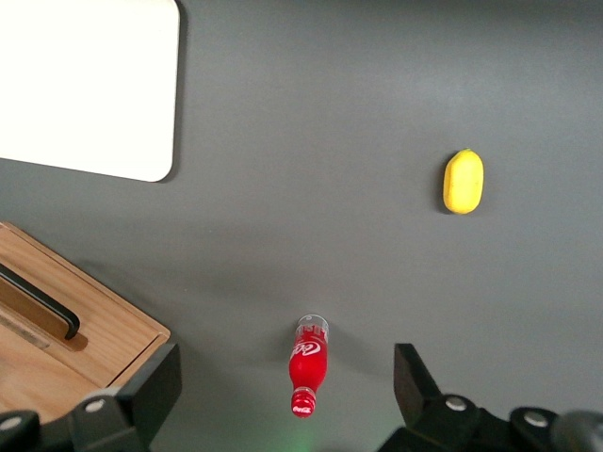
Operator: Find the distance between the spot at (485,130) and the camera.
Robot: Looks like 50.4 centimeters.
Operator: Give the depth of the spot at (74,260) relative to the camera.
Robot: Close to 60.6 centimeters.
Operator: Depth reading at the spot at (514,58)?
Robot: 48.0 centimeters or so.
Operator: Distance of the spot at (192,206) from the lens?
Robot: Depth: 56.7 centimeters.
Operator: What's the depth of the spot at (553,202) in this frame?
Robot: The depth is 52.0 centimeters.
